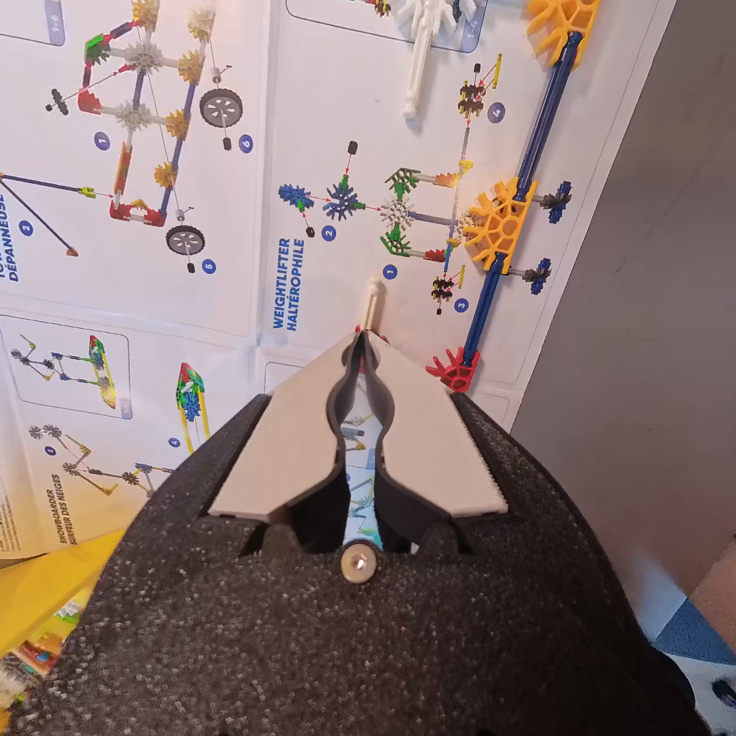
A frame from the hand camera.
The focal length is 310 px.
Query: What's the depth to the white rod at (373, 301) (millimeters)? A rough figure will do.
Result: It's about 149 millimeters away.
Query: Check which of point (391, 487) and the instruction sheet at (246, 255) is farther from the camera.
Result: My answer is the instruction sheet at (246, 255).
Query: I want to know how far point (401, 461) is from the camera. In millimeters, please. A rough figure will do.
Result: That's 75 millimeters.
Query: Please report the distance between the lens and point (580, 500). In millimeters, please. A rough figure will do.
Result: The camera is 185 millimeters from point (580, 500).
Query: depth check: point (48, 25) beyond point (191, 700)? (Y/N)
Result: Y.
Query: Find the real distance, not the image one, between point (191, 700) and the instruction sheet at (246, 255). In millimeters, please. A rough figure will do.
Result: Best guess: 151 millimeters.
